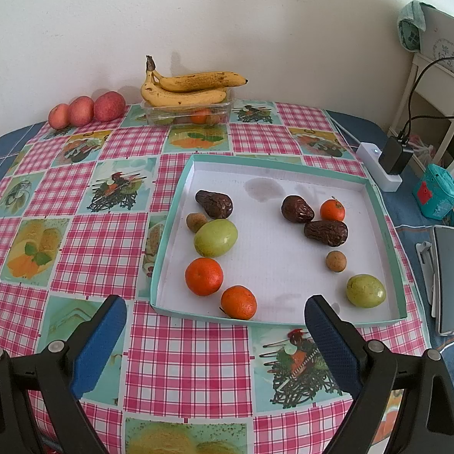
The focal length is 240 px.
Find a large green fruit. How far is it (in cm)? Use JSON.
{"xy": [215, 236], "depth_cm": 24.5}
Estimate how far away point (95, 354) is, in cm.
7.1
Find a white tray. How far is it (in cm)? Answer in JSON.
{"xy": [273, 259], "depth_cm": 26.7}
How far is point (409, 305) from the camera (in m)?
0.22
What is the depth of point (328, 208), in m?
0.28
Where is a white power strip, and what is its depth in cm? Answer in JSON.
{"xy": [369, 153], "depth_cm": 36.7}
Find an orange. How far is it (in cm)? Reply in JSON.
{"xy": [203, 274], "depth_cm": 22.4}
